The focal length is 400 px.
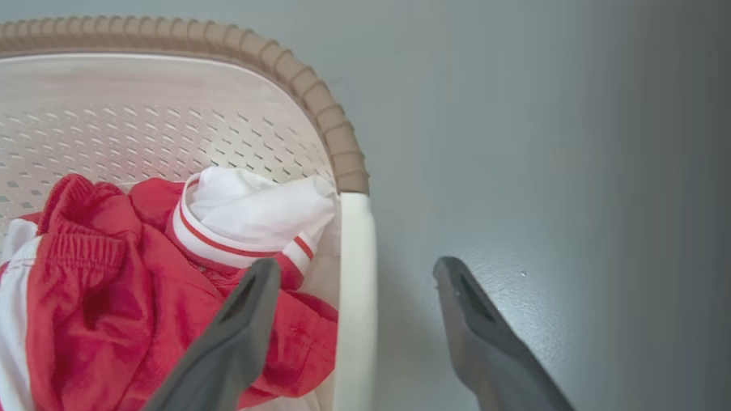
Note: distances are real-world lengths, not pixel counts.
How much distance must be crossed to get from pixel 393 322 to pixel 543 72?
17.0cm

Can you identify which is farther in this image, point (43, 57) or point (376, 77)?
point (376, 77)

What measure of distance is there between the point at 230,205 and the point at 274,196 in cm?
2.5

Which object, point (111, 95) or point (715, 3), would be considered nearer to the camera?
point (111, 95)

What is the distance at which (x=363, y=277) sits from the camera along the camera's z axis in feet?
0.33

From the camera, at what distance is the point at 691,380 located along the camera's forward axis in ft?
0.64

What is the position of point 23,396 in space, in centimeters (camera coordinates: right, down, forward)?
(-14.0, 7.8, 14.6)

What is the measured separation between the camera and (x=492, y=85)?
246mm

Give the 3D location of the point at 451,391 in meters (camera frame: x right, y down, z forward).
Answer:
(0.048, 0.103, 0.216)

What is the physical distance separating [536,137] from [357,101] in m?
0.11

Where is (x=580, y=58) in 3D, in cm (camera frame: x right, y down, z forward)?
(12.4, -8.5, 24.0)

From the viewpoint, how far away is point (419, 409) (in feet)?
0.71

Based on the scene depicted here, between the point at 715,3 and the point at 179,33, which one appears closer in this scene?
the point at 179,33

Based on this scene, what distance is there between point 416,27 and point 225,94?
153mm

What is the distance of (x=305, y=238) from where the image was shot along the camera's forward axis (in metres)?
0.20

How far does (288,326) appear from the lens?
17.4cm

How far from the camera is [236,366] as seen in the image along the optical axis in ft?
0.24

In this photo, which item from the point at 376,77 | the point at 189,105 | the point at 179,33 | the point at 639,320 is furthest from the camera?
the point at 376,77

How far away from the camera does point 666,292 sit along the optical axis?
20.8 cm

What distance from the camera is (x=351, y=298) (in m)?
0.10

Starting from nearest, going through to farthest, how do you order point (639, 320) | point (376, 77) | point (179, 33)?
point (179, 33) → point (639, 320) → point (376, 77)

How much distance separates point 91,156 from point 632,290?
11.78 inches

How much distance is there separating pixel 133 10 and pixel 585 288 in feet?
1.20
